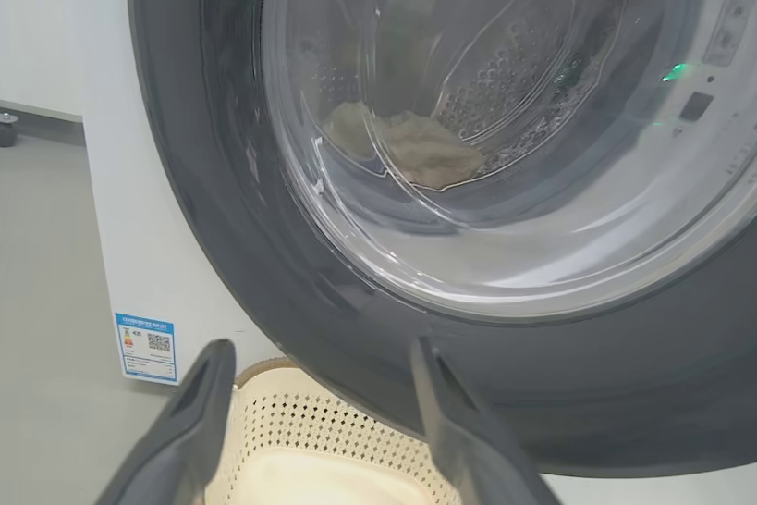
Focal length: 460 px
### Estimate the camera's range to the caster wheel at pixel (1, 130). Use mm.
801 millimeters.

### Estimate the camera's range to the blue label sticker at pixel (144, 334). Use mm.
453 millimeters.

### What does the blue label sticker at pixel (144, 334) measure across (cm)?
5.5 centimeters.

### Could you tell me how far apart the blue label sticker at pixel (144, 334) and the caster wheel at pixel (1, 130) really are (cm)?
61.2 centimeters.

